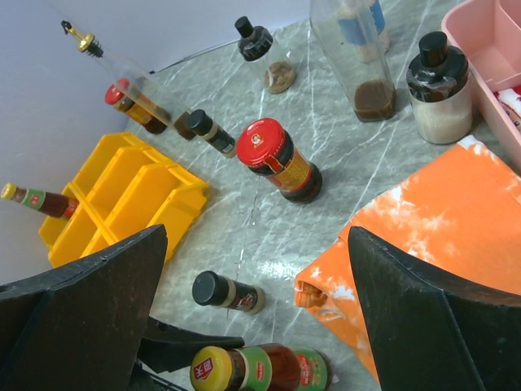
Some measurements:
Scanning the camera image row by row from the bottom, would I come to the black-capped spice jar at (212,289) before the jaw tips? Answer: Yes.
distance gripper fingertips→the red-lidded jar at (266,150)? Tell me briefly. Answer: My estimate: 23.5 cm.
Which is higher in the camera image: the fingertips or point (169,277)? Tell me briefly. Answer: In the camera image, the fingertips appear higher than point (169,277).
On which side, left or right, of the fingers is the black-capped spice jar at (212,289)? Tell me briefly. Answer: Left, that's it.
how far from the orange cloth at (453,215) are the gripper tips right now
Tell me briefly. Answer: Around 26.7 cm to the orange cloth at (453,215).
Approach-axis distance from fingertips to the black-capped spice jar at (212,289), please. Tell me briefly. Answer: Approximately 7.0 cm.
